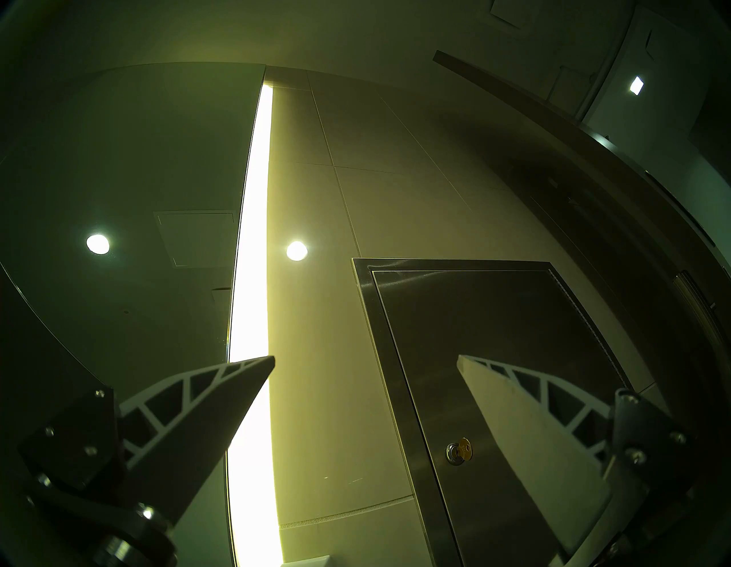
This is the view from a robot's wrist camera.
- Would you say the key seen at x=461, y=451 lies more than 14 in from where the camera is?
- No.
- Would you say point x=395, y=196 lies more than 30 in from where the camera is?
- No.
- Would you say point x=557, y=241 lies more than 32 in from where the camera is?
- No.
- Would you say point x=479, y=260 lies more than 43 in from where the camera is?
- No.
